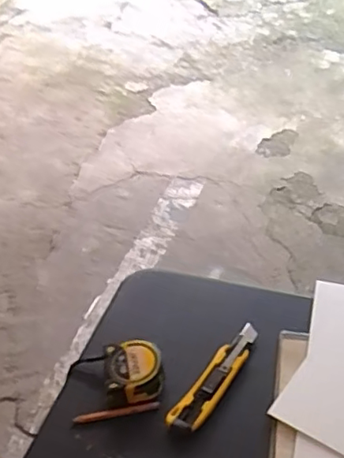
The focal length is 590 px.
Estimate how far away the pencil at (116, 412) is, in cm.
64.3
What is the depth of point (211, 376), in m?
0.667
